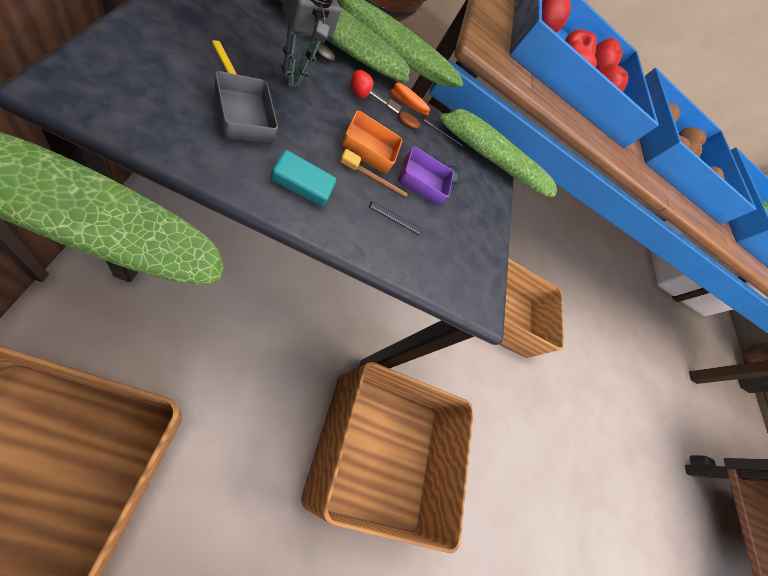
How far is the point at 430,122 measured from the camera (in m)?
0.999

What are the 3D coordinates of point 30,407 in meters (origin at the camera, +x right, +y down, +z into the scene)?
(-0.971, 0.328, 0.939)

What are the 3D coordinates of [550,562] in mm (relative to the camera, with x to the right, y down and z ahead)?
(732, 1206, 1503)

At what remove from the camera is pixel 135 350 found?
1.104 m

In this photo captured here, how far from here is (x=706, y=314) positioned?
3.086 meters

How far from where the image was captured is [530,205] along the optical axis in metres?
2.509

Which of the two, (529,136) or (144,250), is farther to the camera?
(529,136)

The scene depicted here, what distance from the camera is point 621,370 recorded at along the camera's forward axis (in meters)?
2.267

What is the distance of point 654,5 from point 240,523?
3.253 meters

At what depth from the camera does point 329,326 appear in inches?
56.69

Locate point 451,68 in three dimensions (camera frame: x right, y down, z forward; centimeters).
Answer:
(20.8, -67.6, 105.3)

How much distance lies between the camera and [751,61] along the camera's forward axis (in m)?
2.095

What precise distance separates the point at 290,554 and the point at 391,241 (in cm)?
105.5

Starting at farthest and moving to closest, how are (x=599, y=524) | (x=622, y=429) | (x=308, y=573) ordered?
(x=622, y=429)
(x=599, y=524)
(x=308, y=573)

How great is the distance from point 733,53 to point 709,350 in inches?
89.05

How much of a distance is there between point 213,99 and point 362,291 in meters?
0.998

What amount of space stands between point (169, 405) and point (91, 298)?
0.513 meters

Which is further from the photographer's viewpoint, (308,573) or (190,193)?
(308,573)

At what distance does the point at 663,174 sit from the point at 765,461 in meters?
1.742

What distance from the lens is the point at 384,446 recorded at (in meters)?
1.346

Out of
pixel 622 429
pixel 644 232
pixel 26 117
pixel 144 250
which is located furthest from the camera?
pixel 622 429

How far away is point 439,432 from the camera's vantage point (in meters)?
1.414

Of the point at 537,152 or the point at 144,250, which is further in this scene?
the point at 537,152
